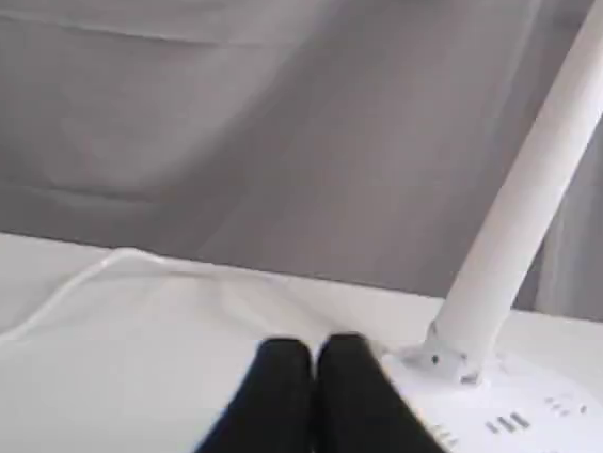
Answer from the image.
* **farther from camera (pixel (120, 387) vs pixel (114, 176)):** pixel (114, 176)
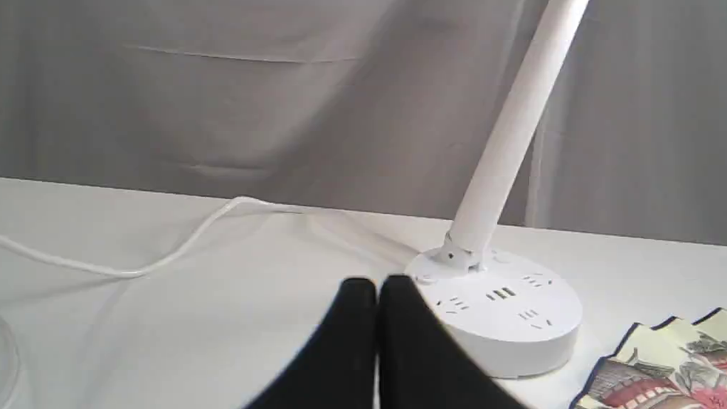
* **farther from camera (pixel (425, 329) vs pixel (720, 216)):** pixel (720, 216)
